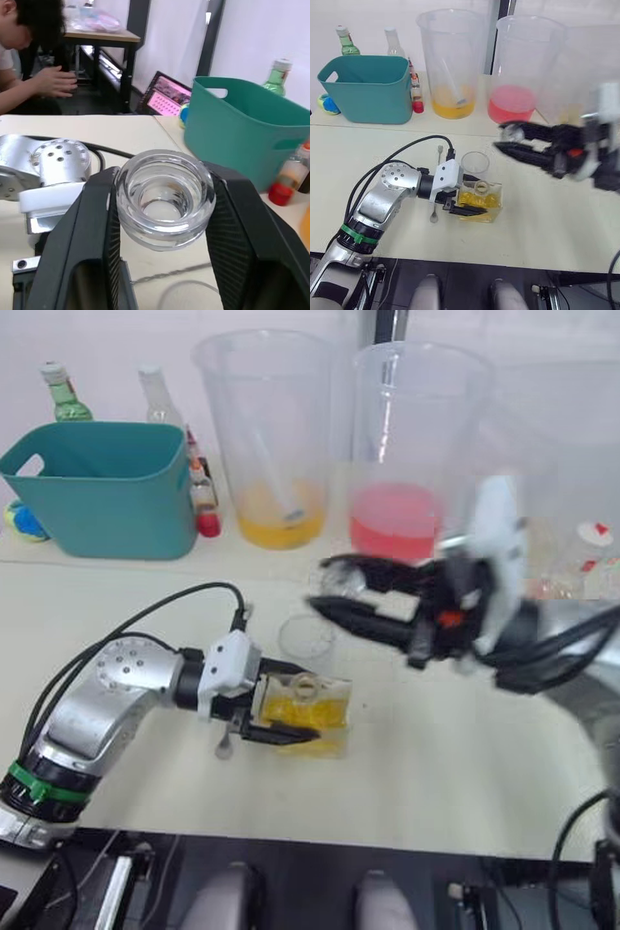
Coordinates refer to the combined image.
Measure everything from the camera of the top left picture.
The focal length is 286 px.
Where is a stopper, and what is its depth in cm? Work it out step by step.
Pixel: (165, 197)
Endpoints: (162, 150), (170, 250)
Size in the image = sqrt((170 - 162)^2 + (250 - 150)^2) = 100 px
Actual size ≈ 3.1 cm
Depth = focal length * actual size / size in the image = 286 * 3.1 / 100 = 8.9 cm
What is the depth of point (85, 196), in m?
0.07
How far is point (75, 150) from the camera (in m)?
0.28
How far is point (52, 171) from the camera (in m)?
0.26
